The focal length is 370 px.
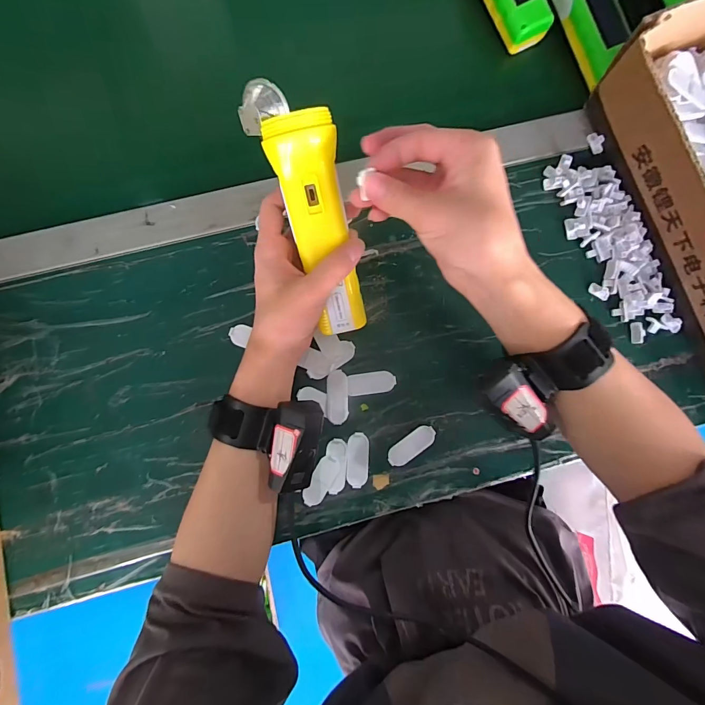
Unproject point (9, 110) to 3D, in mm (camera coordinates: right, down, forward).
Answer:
(-409, -288, 443)

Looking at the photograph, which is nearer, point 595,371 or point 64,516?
point 595,371

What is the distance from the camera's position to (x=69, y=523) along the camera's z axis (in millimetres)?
337

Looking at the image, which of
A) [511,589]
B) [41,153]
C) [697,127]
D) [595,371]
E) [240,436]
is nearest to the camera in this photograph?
[595,371]

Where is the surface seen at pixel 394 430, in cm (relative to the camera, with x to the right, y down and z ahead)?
(4.0, 7.5, 35.5)

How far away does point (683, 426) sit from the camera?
26.0 cm

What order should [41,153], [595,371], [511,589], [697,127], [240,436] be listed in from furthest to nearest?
[41,153] > [511,589] > [697,127] > [240,436] > [595,371]

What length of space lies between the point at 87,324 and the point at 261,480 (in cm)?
21.9

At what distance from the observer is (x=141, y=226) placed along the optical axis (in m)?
0.353

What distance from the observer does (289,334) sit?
0.288 meters

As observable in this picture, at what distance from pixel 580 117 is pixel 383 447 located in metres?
0.389

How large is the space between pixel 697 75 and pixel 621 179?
0.098 metres

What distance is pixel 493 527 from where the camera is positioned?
0.451 meters

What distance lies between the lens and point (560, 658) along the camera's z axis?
0.273m

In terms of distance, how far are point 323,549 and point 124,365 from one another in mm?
332

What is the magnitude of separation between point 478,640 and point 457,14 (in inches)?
25.06

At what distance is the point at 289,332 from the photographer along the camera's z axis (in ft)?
0.943

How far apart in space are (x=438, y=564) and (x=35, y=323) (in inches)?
18.71

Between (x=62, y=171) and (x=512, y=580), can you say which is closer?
(x=512, y=580)

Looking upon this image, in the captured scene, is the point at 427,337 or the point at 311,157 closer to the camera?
the point at 311,157

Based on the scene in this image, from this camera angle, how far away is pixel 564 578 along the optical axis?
1.417 feet

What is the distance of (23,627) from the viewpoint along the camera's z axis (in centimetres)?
128.2

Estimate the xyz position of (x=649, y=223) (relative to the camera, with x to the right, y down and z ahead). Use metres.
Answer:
(0.285, -0.123, 0.356)
